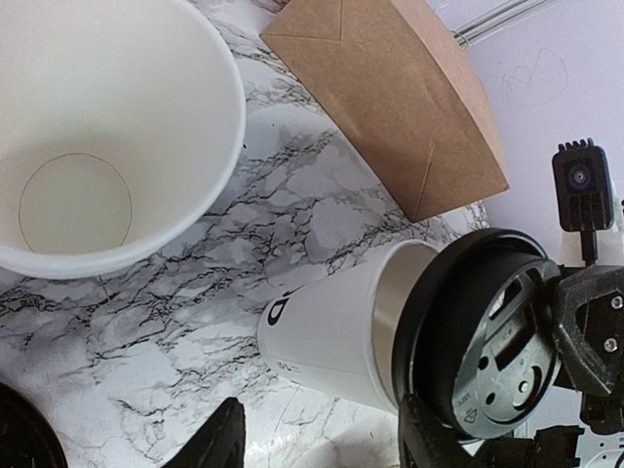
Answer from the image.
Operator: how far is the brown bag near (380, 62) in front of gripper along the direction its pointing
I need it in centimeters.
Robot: Along where the gripper points, the separation between its tips and the brown bag near (380, 62) is 23 centimeters.
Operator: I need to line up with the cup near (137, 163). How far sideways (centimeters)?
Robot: Compared with the fingertips, the cup near (137, 163) sits off to the side by 9 centimeters left.
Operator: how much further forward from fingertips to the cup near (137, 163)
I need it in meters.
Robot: The fingertips would come level with the cup near (137, 163) after a forward move of 0.08 meters.
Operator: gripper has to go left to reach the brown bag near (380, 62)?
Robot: No
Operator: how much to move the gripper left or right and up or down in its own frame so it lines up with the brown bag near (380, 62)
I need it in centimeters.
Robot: The alignment correction needed for the brown bag near (380, 62) in gripper coordinates is 5 centimeters right and 12 centimeters up.
